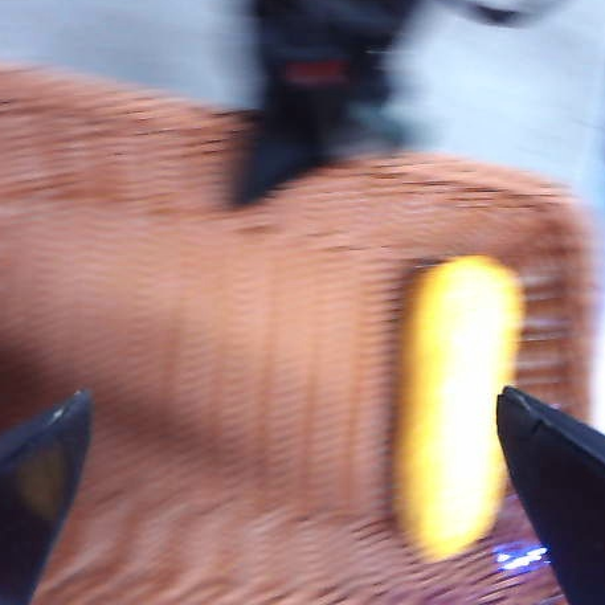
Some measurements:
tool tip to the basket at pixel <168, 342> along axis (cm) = 15.3
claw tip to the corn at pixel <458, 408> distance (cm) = 18.1
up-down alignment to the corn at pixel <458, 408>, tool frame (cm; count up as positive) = -8.5
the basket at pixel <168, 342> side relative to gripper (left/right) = left
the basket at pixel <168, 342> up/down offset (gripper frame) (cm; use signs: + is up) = -5.7
